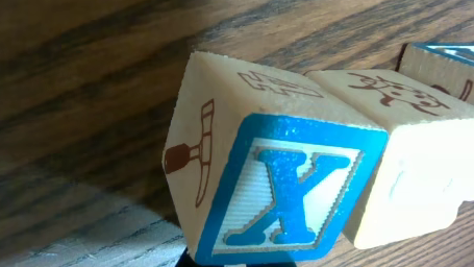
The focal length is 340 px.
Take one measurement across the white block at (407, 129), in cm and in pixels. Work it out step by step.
Real size: about 3.8 cm
Edge pixels: (394, 72), (431, 230)
Size in pixels = sqrt((431 - 394)^2 + (230 - 72)^2) = 162 px
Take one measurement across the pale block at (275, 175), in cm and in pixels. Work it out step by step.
Real size: about 4.0 cm
Edge pixels: (164, 147), (357, 197)
Size in pixels = sqrt((357 - 164)^2 + (197 - 147)^2) = 199 px
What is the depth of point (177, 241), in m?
0.094
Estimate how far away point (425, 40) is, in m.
0.093
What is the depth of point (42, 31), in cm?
6.1
